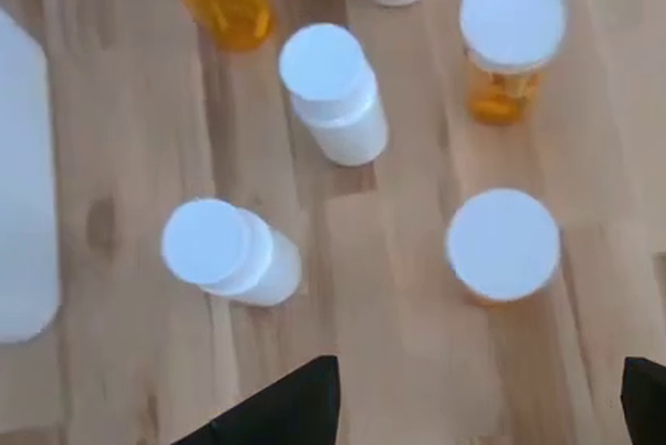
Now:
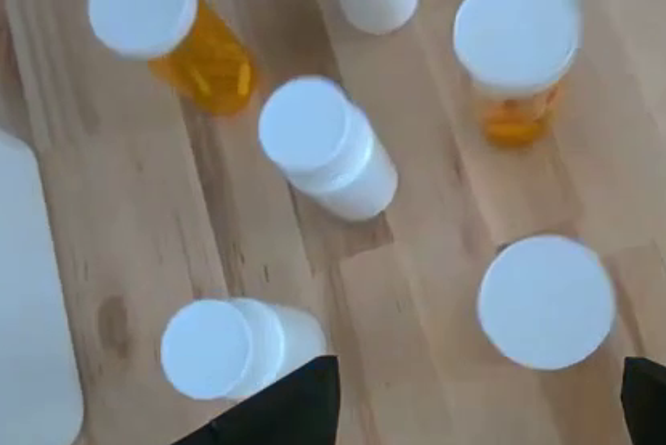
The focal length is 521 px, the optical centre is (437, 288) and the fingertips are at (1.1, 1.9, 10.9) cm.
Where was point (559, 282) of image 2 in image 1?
[517, 226]
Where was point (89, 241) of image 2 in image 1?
[88, 145]
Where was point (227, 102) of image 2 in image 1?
[242, 40]
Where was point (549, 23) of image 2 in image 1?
[541, 16]
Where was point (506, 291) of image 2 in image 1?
[474, 228]
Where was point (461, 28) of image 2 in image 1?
[467, 8]
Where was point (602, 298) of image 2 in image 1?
[549, 243]
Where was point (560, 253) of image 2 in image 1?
[521, 203]
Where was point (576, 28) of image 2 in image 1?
[563, 20]
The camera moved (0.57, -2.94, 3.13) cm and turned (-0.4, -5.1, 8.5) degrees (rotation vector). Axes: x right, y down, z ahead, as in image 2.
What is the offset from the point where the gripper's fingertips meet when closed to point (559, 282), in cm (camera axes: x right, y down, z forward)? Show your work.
Same point in image 1: (517, 226)
Lens distortion: small
Corrected for the turn = (517, 226) rotated by (0.4, 5.1, -8.5) degrees = (555, 206)
Disparity in y = 206 − 282 = -76 px
Pixels from centre = 206 − 288 = -82 px
Depth = (focal length × move down − pixels from centre × move ahead) ÷ disparity = (521 × (-2.94) − (-82) × 3.13) ÷ (-76) = (-1531.74 − (-256.66)) ÷ (-76) = -1275.08 ÷ (-76) = 16.8 cm
Right of the camera = (x − centre x) × depth ÷ focal length = (559 − 437) × 16.8 ÷ 521 = 3.9 cm
Down from the camera = (y − centre y) × depth ÷ focal length = (282 − 288) × 16.8 ÷ 521 = -0.2 cm
From the fingertips = (right, down, depth) − fingertips = (3.9, -0.2, 16.8) − (1.1, 1.9, 10.9) = (2.8, -2.1, 5.9) cm
Between the fingers? no
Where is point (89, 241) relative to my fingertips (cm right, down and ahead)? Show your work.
Same point in image 1: (88, 145)
Lens distortion: small
Corrected for the turn = (88, 145) rotated by (0.4, 5.1, -8.5) degrees = (135, 196)
Disparity in x = 135 − 89 = 46 px
Pixels from centre = 135 − 437 = -302 px
Depth = (focal length × move right − pixels from centre × move ahead) ÷ disparity = (521 × 0.57 − (-302) × 3.13) ÷ 46 = (296.97 − (-945.26)) ÷ 46 = 1242.23 ÷ 46 = 27.0 cm
Right of the camera ≈ -18.3 cm
Down from the camera ≈ -2.4 cm
From the fingertips = (right, down, depth) − fingertips = (-18.3, -2.4, 27.0) − (1.1, 1.9, 10.9) = (-19.4, -4.3, 16.1) cm
Between the fingers? no
